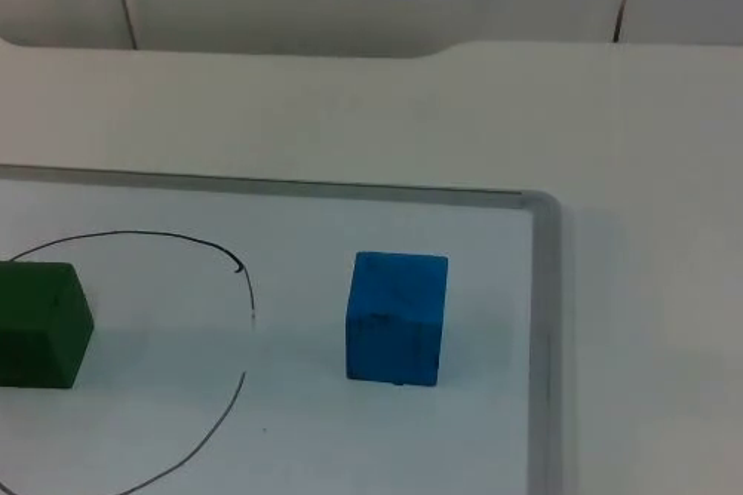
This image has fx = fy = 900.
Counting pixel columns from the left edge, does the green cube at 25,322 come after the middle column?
No
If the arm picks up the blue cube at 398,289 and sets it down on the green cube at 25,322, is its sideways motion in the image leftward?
Yes
